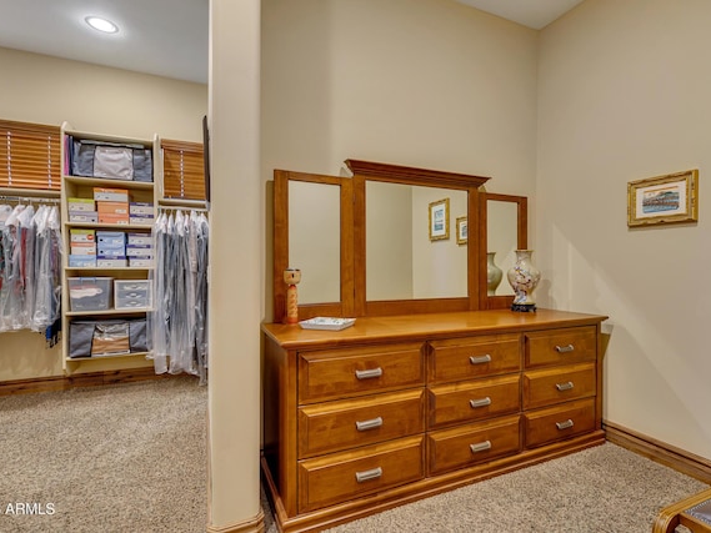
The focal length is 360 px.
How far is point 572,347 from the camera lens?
214 centimetres

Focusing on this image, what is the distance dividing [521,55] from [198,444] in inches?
143

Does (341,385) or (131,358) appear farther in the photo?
(131,358)

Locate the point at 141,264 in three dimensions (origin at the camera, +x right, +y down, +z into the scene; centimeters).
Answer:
(-196, -2, 335)

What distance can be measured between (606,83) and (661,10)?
0.42 meters

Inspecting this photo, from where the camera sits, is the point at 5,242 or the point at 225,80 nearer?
the point at 225,80

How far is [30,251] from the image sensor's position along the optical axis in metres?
2.98

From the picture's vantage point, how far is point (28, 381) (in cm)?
323

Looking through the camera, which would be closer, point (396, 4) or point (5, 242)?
point (396, 4)

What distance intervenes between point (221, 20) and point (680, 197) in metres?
2.47

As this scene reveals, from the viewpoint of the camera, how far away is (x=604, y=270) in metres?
2.34

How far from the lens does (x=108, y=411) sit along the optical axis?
2819 mm

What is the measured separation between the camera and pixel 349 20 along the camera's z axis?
223 centimetres

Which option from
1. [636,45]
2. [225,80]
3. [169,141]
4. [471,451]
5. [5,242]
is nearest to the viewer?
[225,80]

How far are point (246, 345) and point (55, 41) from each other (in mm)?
3430

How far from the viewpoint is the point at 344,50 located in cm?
222

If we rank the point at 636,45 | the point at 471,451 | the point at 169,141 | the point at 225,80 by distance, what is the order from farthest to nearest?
1. the point at 169,141
2. the point at 636,45
3. the point at 471,451
4. the point at 225,80

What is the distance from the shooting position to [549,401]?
6.74ft

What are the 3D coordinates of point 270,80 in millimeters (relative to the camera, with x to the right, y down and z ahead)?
(-478, -1056, 2045)

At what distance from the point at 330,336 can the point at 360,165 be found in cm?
111

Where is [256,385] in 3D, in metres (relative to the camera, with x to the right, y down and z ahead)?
(-0.40, 0.49, 1.49)

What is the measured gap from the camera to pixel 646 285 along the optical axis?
2.10 metres

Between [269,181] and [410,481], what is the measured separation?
1.72 m
